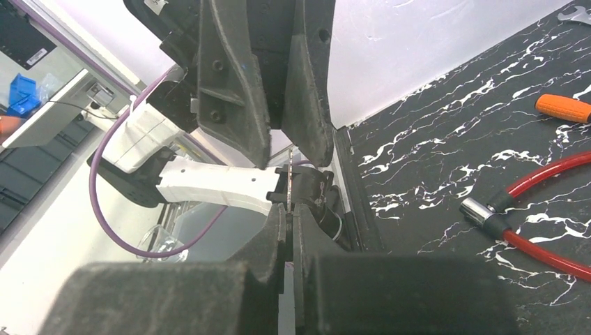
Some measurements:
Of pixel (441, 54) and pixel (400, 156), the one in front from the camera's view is pixel (400, 156).
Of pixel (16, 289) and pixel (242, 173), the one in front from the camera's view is pixel (242, 173).
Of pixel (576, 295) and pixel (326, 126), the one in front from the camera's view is pixel (326, 126).
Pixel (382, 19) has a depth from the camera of fifty-nine centimetres.
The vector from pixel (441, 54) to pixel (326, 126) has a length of sixty centimetres.
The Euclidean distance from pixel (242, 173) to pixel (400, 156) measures twenty-eight centimetres.
